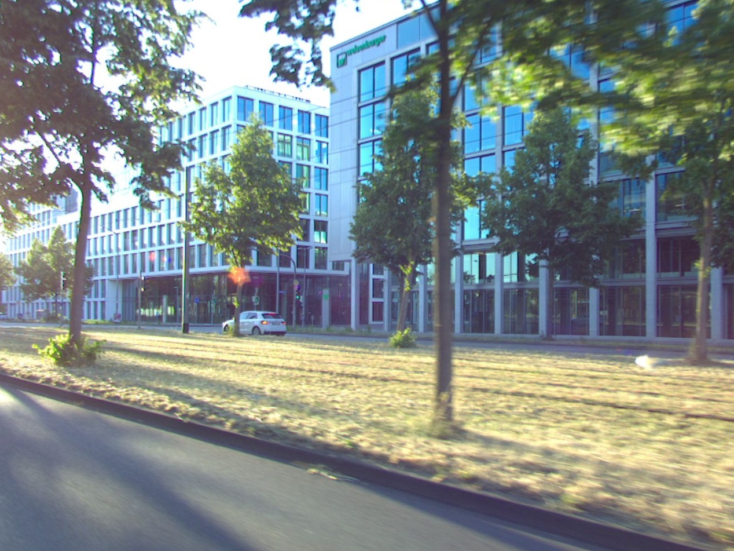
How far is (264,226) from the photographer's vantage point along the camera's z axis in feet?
91.5

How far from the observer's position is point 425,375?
1180 cm

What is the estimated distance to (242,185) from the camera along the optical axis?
26.6 meters

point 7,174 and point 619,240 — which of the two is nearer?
point 7,174

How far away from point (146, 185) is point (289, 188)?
1725 centimetres

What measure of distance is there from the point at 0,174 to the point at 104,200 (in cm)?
843

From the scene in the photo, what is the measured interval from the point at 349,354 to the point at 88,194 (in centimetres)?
878

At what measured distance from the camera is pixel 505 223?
30.1m

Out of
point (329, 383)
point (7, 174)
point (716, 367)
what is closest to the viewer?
point (329, 383)

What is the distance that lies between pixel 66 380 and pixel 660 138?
9.95 meters

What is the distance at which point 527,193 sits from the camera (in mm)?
29815

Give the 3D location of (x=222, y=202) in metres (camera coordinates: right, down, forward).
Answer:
(-6.79, -3.34, 27.69)

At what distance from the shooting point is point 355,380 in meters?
11.0

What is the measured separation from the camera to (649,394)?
888 centimetres

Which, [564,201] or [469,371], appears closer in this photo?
[469,371]

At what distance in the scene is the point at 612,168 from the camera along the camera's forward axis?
53.7 feet

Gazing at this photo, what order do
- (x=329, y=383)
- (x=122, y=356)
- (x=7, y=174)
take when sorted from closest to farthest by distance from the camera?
(x=329, y=383)
(x=122, y=356)
(x=7, y=174)

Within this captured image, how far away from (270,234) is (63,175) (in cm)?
1392

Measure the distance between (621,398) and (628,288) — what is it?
3422cm

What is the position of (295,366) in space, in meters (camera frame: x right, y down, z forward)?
(-1.66, 2.08, 13.55)

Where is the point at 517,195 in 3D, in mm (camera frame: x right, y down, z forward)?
(8061, -4148, 30852)

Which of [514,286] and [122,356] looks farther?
[514,286]

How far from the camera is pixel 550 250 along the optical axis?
29995 mm
